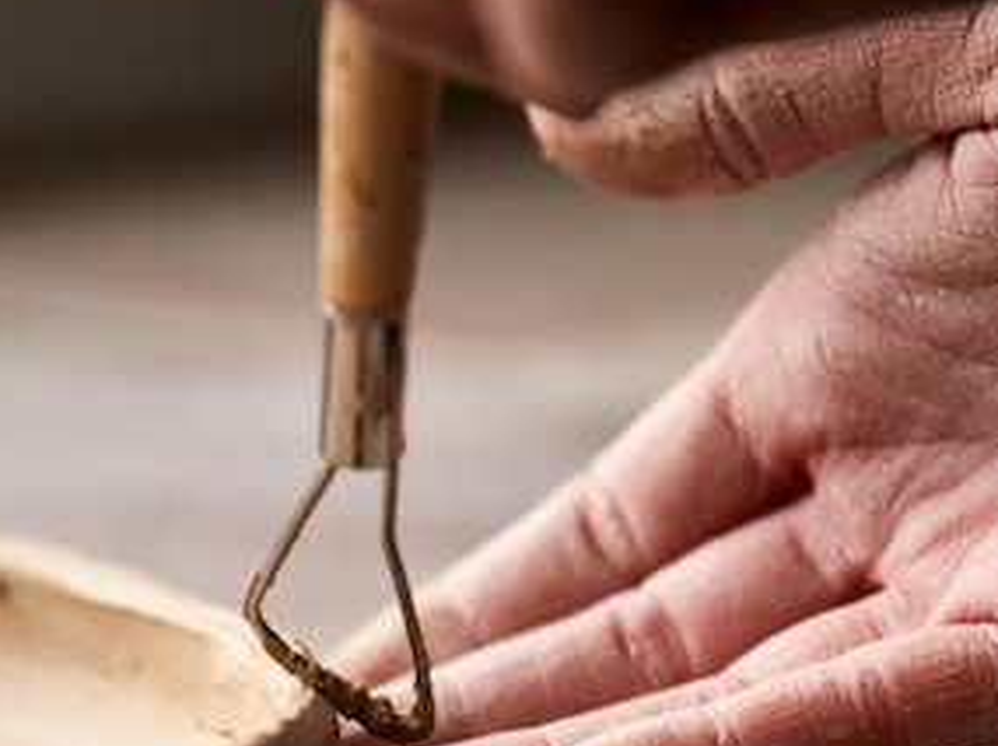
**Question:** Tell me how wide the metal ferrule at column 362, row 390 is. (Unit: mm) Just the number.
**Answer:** 10

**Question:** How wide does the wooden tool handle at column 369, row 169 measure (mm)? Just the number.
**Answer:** 13

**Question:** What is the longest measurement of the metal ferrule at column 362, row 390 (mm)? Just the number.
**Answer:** 19

